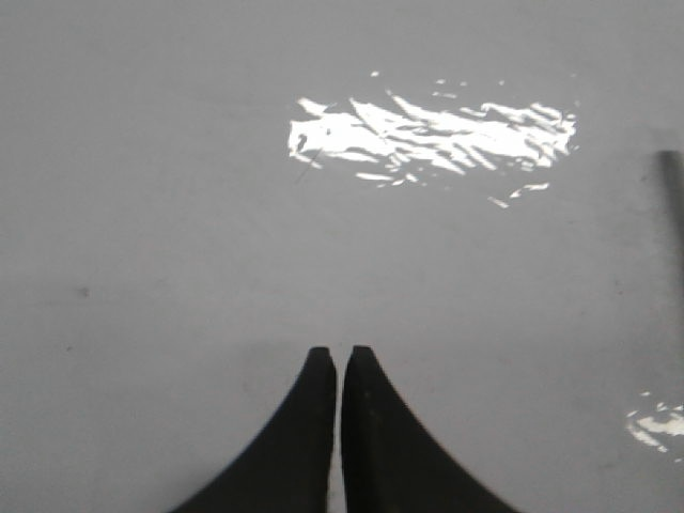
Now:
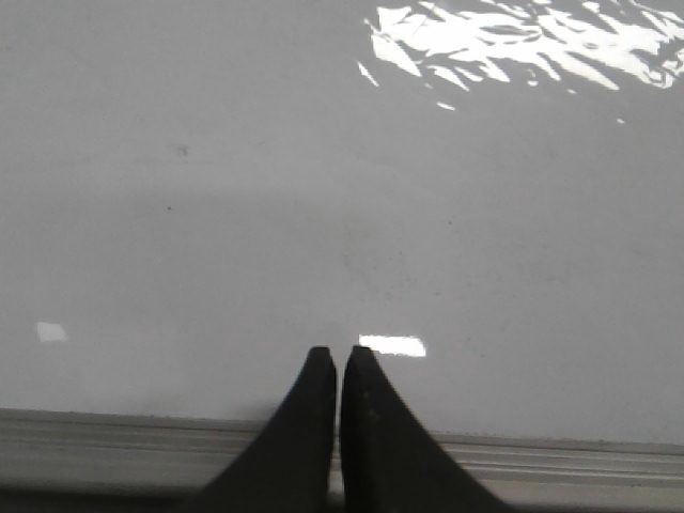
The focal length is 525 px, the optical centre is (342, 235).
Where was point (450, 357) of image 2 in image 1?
hidden
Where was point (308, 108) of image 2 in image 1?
[203, 250]
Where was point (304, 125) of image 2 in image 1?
[199, 266]
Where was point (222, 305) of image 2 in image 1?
[118, 447]
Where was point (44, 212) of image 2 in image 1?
out of view
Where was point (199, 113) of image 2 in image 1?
[98, 260]
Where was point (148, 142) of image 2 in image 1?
[46, 290]
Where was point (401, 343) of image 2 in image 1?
hidden
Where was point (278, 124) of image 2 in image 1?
[174, 266]
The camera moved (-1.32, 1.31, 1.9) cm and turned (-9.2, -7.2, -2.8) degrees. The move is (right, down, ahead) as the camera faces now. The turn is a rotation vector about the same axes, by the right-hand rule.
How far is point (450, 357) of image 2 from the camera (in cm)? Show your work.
In image 1: hidden, so can't triangulate
Estimated depth ≈ 15.2 cm
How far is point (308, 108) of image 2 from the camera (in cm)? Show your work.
In image 1: (203, 250)
Lens distortion: small
With the camera's turn undone = (203, 250) rotated by (9.2, 7.2, 2.8) degrees = (272, 161)
Shift in y = 161 − 108 = 53 px
Pixels from centre = 161 − 235 = -74 px
Depth = (focal length × move down − pixels from centre × move ahead) / shift = (525 × 1.31 − (-74) × 1.9) / 53 = (687.75 − (-140.6)) / 53 = 828.35 / 53 = 15.6 cm
